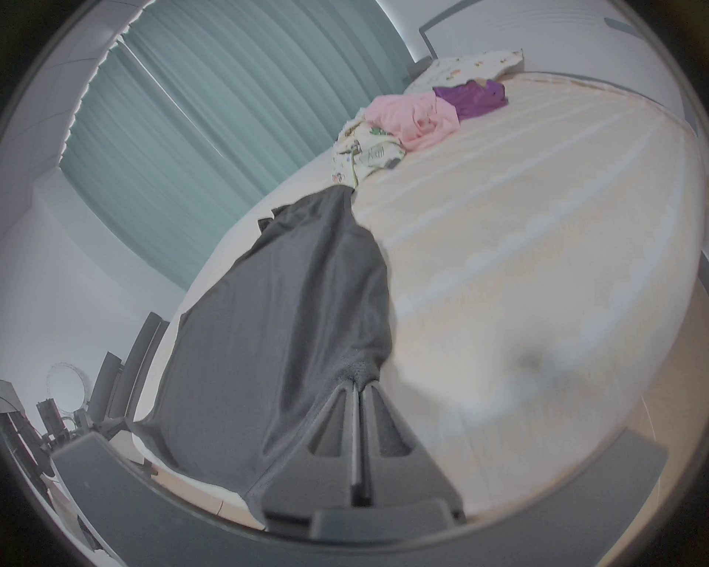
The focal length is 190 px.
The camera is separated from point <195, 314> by 40.1 centimeters.
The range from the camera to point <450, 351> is 9.6 centimeters.
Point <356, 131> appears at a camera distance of 33.8 centimeters.
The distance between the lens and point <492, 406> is 6.9 centimeters.
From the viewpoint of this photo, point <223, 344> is 23.6 centimeters away.
